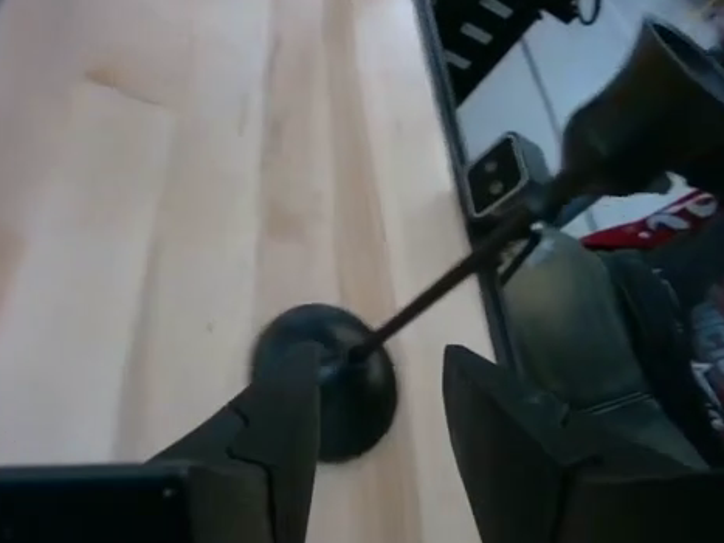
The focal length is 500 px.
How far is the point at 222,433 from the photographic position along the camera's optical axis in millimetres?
65

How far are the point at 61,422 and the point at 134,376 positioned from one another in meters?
0.027

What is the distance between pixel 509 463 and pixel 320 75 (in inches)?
12.29

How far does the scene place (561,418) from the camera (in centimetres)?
7.3

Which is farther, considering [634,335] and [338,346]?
[634,335]

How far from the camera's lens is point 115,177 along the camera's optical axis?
214 millimetres

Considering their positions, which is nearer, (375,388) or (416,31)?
(375,388)

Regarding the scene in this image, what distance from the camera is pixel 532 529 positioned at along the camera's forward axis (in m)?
0.068

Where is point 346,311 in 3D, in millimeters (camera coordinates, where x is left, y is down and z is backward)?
(8, 18, -233)

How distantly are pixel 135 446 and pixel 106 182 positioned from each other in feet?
0.369

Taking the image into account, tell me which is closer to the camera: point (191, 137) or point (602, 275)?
point (191, 137)

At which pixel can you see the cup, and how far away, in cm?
(662,95), 10.2 cm

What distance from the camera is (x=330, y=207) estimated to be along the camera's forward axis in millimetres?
276

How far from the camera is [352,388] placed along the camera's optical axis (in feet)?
0.653

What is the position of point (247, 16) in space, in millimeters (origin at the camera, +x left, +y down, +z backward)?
(76, -168, -328)

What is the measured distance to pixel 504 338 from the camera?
11.59 inches

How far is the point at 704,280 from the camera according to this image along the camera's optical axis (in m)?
0.620

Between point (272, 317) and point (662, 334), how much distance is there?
55.0 centimetres
